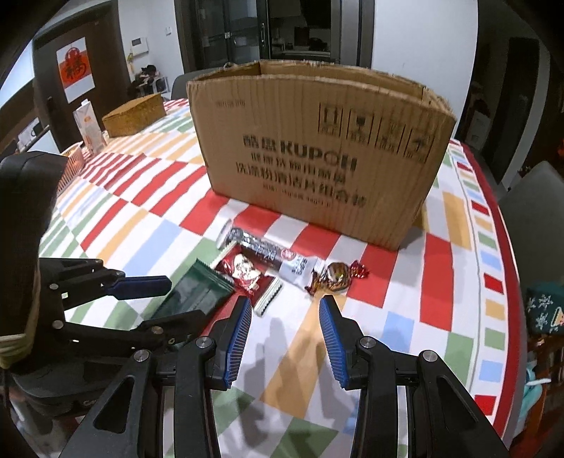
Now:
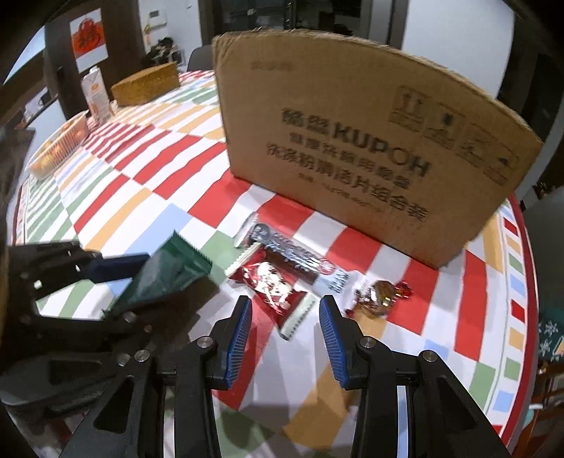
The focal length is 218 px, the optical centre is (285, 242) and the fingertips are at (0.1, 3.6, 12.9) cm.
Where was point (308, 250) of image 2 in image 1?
[276, 245]
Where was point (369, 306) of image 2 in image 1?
[327, 284]
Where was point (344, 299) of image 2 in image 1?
[304, 280]
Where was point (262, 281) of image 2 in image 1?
[237, 269]
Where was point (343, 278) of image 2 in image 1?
[302, 262]
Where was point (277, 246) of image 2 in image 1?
[248, 243]
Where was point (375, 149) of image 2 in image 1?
[313, 156]
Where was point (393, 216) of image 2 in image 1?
[341, 209]
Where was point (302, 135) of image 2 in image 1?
[259, 154]
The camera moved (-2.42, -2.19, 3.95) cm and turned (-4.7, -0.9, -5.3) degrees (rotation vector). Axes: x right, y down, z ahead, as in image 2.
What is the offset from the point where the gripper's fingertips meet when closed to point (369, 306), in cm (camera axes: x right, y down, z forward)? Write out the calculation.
In image 1: (327, 284)
Lens distortion: too large to triangulate
Estimated depth ≈ 14.2 cm
Right of the camera ≈ 6.0 cm
Down from the camera ≈ 4.5 cm
Offset = (right, down, depth) − fingertips = (6.0, 4.5, 14.2) − (0.1, 3.6, 12.9) = (5.9, 0.9, 1.3) cm
Between the fingers? no
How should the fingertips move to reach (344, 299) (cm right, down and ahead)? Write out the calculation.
In image 1: (304, 280)
Lens distortion: small
With the camera's turn undone = (304, 280) rotated by (4.7, 0.9, 5.3) degrees = (304, 264)
Shift in x = 304 − 344 = -40 px
Pixels from centre = 304 − 285 = 19 px
Depth = (focal length × move right − pixels from centre × move ahead) ÷ shift = (218 × (-2.42) − 19 × 3.95) ÷ (-40) = (-527.56 − 75.05) ÷ (-40) = -602.61 ÷ (-40) = 15.1 cm
Right of the camera ≈ 4.3 cm
Down from the camera ≈ 4.1 cm
Offset = (right, down, depth) − fingertips = (4.3, 4.1, 15.1) − (0.1, 3.6, 12.9) = (4.2, 0.5, 2.2) cm
Between the fingers? no
